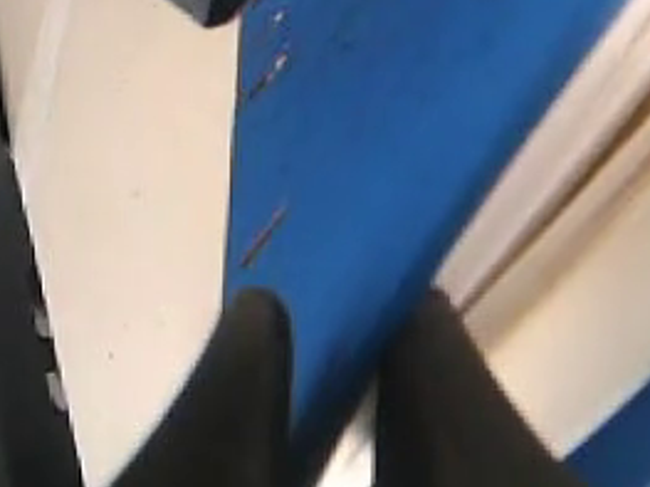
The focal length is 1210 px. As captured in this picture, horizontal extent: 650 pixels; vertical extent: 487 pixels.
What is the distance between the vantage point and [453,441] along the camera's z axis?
9.3cm

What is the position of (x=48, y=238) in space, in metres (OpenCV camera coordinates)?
(-0.090, -0.002, 0.402)

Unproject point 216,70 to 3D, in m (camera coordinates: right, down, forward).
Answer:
(-0.030, -0.047, 0.331)

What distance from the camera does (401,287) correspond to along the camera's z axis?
4.44 inches

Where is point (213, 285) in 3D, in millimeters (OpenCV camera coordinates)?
(-29, 10, 319)

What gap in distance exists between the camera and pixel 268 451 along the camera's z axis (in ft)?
0.305

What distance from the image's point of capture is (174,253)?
33.7 cm

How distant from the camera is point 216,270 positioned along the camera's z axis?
0.319 meters

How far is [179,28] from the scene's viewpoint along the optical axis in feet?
1.148

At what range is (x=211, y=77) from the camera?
33.3 cm

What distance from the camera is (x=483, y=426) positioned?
0.093 meters

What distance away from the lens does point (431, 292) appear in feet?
0.379
